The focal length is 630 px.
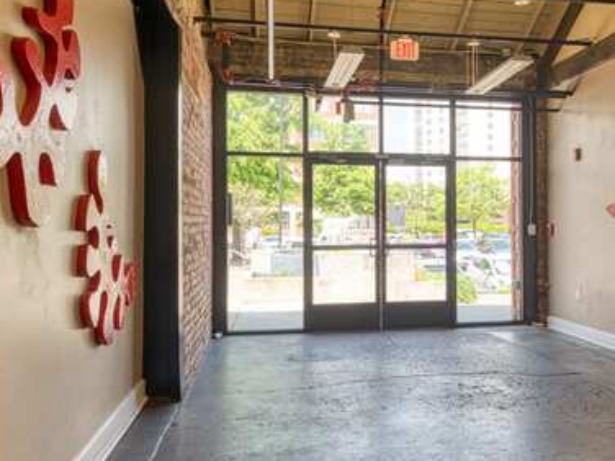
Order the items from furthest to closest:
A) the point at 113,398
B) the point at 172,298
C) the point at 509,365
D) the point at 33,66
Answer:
the point at 509,365, the point at 172,298, the point at 113,398, the point at 33,66

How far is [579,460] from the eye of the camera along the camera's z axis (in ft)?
11.9

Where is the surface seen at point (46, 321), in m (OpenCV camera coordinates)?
(-1.13, 0.39, 2.98)

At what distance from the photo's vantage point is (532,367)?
601cm

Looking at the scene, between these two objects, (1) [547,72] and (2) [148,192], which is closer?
(2) [148,192]

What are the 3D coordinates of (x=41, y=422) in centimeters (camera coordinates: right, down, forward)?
(-112, 82, 292)

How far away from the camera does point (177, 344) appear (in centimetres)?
499

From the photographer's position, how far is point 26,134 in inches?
104

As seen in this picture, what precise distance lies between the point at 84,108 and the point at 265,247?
504 cm

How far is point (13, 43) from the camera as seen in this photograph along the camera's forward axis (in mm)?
2504

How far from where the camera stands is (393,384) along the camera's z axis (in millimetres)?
5469

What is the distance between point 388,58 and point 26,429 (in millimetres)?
6717

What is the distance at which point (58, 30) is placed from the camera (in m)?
2.82

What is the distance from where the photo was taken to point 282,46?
8121 mm

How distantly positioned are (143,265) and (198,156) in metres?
1.86

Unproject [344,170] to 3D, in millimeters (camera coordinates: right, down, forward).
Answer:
(501, -800, 8339)

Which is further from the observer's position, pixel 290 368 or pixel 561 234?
pixel 561 234

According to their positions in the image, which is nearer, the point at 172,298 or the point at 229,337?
the point at 172,298

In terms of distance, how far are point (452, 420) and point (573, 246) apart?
426 centimetres

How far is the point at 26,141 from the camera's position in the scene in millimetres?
2648

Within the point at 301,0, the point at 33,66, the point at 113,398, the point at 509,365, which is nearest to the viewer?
the point at 33,66

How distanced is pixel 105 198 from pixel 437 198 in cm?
556

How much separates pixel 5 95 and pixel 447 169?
6.78 metres
